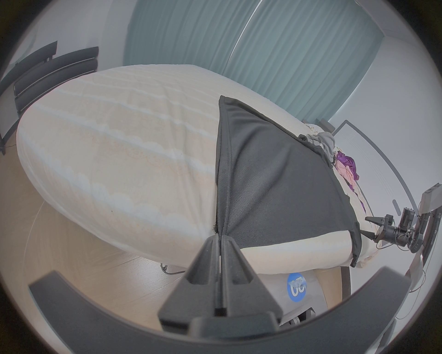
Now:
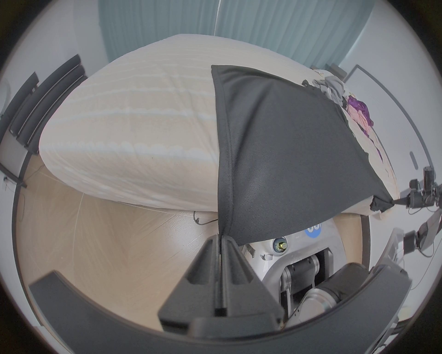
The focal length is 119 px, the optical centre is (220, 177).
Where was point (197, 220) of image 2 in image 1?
[164, 268]
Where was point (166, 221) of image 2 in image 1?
[127, 262]
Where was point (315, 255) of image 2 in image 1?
[298, 317]
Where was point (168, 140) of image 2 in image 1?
[138, 191]
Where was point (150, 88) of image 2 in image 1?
[141, 108]
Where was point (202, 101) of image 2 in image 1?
[198, 142]
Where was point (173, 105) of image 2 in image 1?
[160, 139]
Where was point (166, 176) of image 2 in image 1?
[128, 238]
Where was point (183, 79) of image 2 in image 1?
[182, 109]
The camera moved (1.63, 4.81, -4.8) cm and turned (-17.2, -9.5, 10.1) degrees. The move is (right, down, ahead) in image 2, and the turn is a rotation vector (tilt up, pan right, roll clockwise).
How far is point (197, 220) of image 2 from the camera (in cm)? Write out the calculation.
Same point in image 1: (164, 268)
Lens distortion: too large to triangulate
Estimated depth ≈ 51.9 cm
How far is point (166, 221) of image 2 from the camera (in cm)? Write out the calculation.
Same point in image 1: (127, 262)
Lens distortion: too large to triangulate
Estimated depth ≈ 49.2 cm
